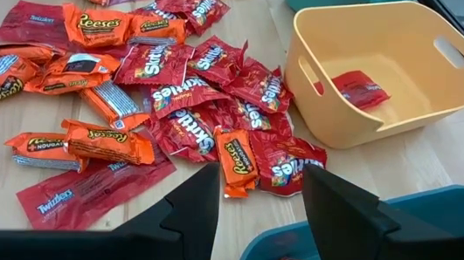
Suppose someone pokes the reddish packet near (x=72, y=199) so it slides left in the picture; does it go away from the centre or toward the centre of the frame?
away from the centre
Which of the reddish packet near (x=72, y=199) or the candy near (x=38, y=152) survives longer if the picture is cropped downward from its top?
the reddish packet
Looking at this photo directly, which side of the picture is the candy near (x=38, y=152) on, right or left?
left
